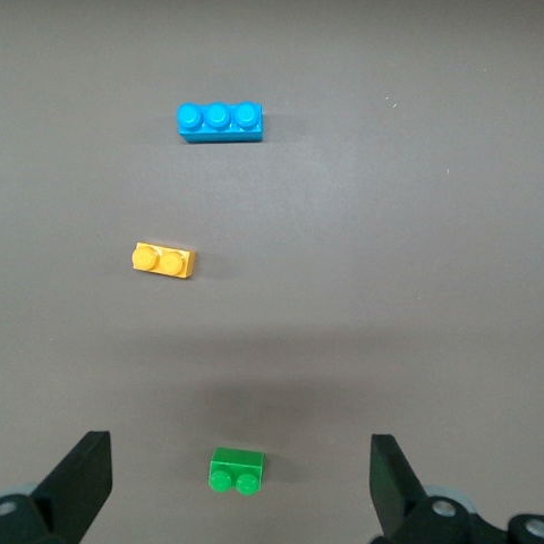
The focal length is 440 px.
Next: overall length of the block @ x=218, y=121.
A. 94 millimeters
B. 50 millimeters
A
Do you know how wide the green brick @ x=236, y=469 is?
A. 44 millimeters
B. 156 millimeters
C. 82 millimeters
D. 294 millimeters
A
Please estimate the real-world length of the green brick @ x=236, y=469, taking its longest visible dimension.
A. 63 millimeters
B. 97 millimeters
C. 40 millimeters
A
